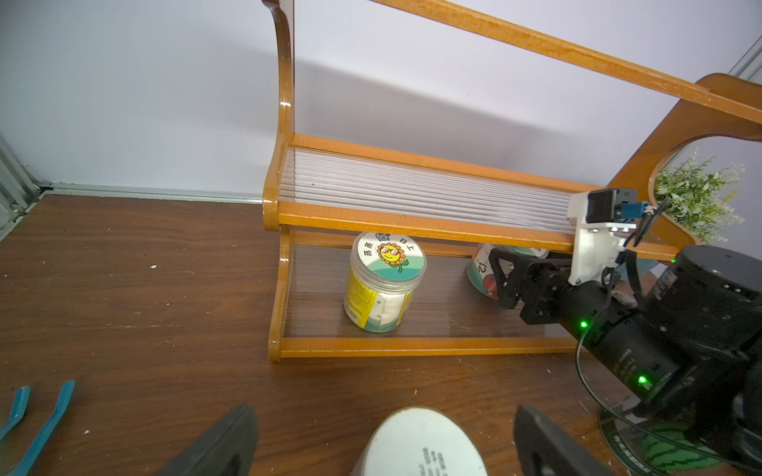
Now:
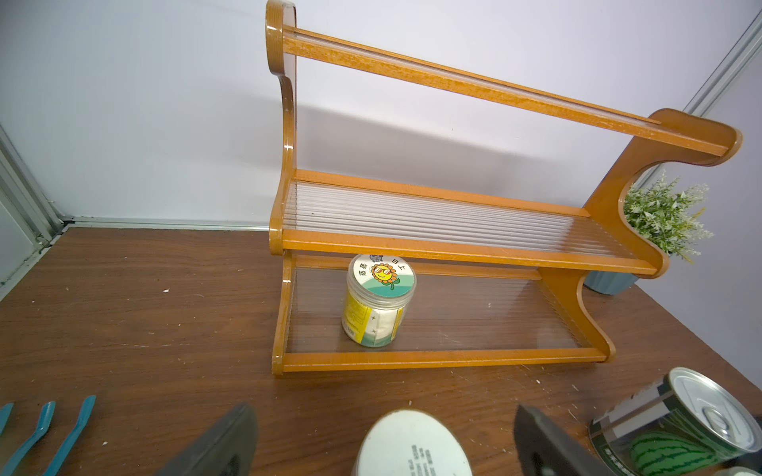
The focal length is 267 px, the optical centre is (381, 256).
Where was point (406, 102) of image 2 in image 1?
[418, 62]
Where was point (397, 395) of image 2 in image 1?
[402, 384]
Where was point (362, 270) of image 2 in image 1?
[367, 250]
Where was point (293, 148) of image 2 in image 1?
[291, 106]
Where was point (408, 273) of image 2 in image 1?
[418, 254]
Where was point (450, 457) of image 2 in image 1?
[464, 462]
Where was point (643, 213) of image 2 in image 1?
[670, 195]
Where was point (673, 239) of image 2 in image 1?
[699, 224]
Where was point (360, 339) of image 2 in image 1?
[363, 324]
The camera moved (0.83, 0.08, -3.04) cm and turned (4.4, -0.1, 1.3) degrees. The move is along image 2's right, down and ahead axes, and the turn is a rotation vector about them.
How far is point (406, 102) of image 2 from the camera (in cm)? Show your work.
Match in image 1: (418, 62)
Lens distortion: small, but non-square pixels can throw off triangulation
Depth ≈ 45.3 cm
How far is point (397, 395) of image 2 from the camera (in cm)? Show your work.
Match in image 1: (402, 384)
Lens distortion: small, but non-square pixels can throw off triangulation
Depth ≈ 32.5 cm
